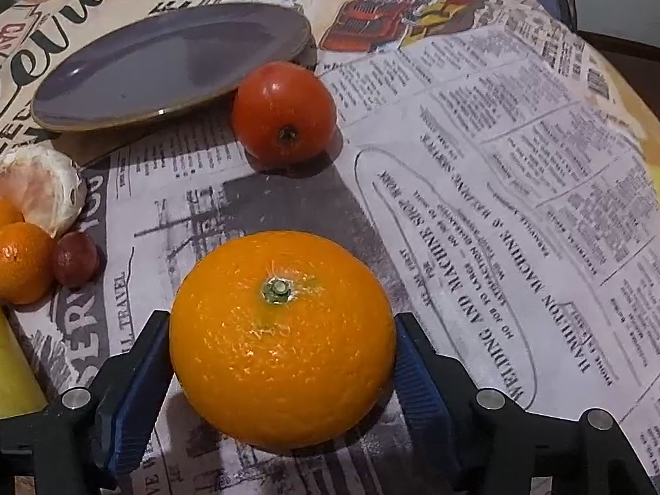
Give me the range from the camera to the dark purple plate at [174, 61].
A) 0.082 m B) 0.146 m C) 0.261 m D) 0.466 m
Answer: C
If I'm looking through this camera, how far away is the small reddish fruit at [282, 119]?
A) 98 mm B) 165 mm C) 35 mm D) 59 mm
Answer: B
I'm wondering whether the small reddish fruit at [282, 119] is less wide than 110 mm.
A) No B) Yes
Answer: B
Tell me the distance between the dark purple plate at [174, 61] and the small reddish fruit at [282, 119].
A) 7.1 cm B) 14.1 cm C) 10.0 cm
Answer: B
